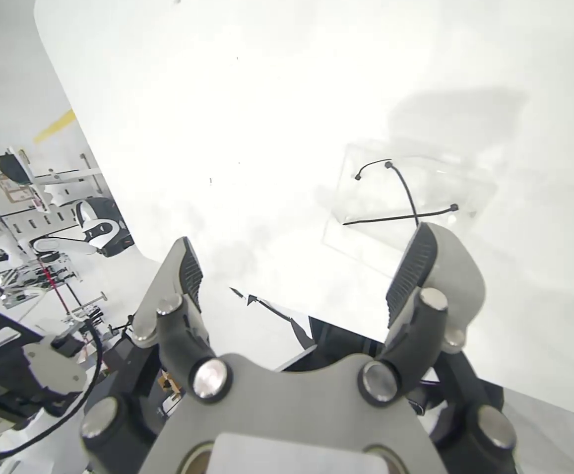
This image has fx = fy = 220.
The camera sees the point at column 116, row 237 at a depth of 2.511 meters.
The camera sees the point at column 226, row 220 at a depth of 0.360 meters.
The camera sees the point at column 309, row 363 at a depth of 0.709 meters.
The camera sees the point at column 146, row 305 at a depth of 0.090 meters.
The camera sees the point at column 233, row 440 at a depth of 0.051 meters.
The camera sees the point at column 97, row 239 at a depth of 2.412 meters.
